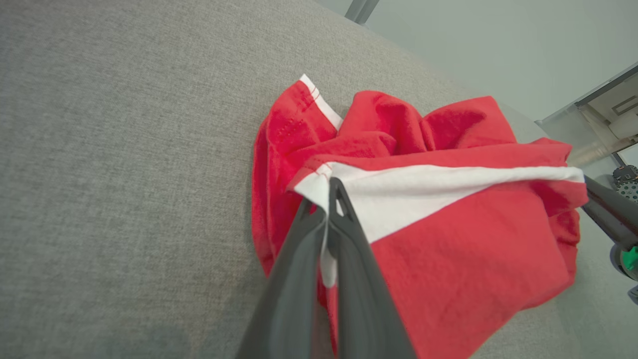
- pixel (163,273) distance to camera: 9.8 cm.
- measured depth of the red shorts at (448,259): 12.2 cm.
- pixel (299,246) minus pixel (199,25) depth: -10.1 cm.
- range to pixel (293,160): 13.3 cm.
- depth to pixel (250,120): 14.7 cm.
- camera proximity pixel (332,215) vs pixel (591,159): Pixel (332,215).
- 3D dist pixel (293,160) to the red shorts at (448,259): 9.5 cm.
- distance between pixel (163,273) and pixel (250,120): 9.1 cm.
